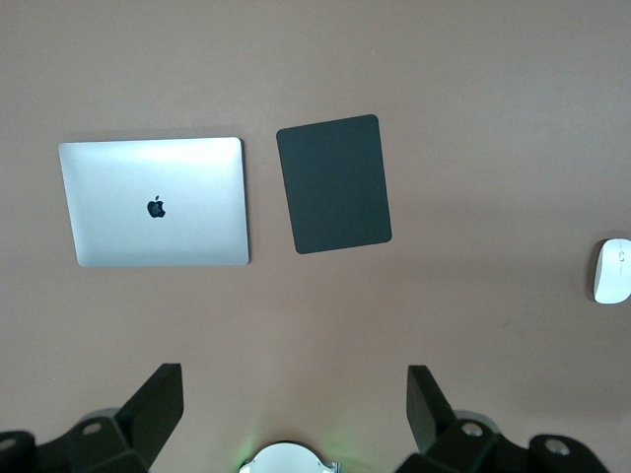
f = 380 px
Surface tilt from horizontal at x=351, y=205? 1°
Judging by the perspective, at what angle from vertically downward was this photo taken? 12°
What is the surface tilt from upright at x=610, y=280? 83°
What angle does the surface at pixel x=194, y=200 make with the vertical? 90°
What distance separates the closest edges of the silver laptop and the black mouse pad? 2 inches
